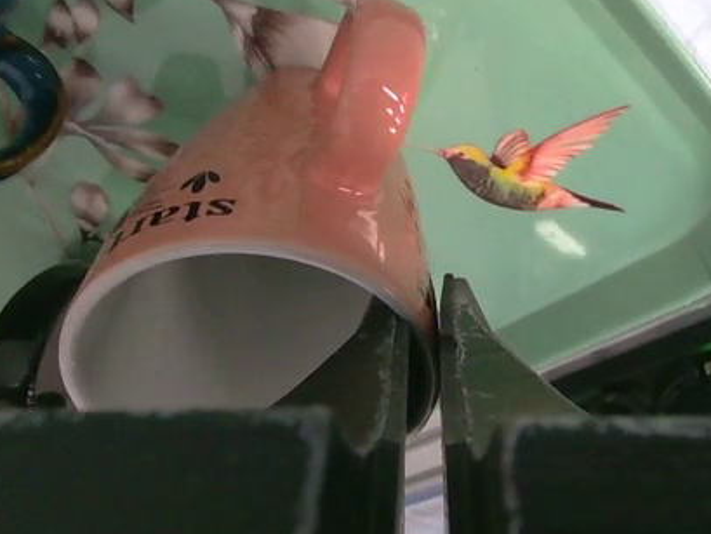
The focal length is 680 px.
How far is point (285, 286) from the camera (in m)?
0.166
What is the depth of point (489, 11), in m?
0.167
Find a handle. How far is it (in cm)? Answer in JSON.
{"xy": [369, 82], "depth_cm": 11.4}
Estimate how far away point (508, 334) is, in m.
0.254
